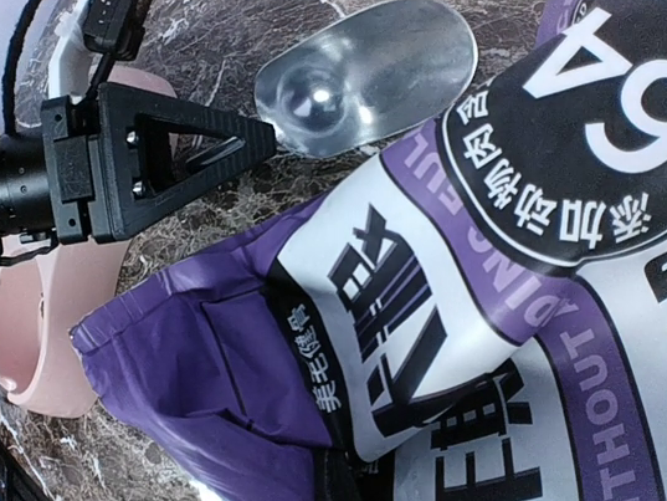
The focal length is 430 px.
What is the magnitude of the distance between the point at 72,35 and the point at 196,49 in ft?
0.507

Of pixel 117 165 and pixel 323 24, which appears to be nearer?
pixel 117 165

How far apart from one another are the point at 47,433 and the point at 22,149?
292 millimetres

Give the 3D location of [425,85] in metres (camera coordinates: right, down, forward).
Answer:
(0.048, -0.085, 0.206)

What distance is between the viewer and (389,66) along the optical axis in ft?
0.702

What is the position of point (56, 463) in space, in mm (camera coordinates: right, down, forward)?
(-253, 198, 301)

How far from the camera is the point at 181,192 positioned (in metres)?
0.174

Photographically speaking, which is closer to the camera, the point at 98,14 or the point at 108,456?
the point at 98,14

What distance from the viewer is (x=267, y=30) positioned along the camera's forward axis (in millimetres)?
271

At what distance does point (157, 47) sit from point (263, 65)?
0.141 meters

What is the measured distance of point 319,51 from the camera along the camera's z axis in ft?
0.740

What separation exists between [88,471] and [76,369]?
0.098 meters

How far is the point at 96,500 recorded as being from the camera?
0.269 metres

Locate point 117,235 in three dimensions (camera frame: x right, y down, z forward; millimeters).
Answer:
(-90, -6, 163)

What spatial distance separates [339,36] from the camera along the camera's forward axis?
0.223 metres

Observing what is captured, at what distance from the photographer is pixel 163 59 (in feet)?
1.056

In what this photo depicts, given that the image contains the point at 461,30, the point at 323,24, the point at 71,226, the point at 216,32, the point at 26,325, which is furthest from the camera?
the point at 26,325

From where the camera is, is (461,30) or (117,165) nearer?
(117,165)

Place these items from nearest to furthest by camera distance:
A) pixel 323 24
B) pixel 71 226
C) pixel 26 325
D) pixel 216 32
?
pixel 71 226 → pixel 323 24 → pixel 216 32 → pixel 26 325

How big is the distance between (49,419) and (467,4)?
465 millimetres

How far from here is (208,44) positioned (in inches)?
11.70

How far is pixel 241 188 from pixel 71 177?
114mm

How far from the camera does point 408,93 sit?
0.209 meters
